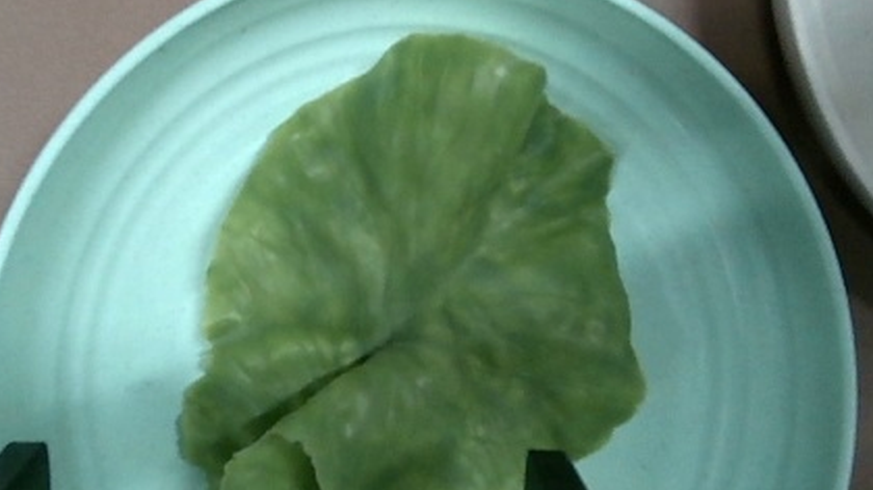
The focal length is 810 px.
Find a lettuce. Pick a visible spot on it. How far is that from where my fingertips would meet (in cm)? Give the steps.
Where the fingertips would meet: at (288, 487), depth ≈ 16.4 cm
Lettuce: at (418, 304), depth ≈ 19.1 cm
Ahead = object depth − fingertip depth = 19.1 − 16.4 = 2.7 cm
Right of the fingertips ≈ 2.9 cm
Down from the fingertips ≈ -3.4 cm
Distance = √(ahead² + right² + down²) = √(2.7² + 2.9² + (-3.4)²) = 5.2 cm
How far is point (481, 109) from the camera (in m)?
0.186
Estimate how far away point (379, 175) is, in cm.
19.0
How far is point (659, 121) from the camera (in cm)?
19.8
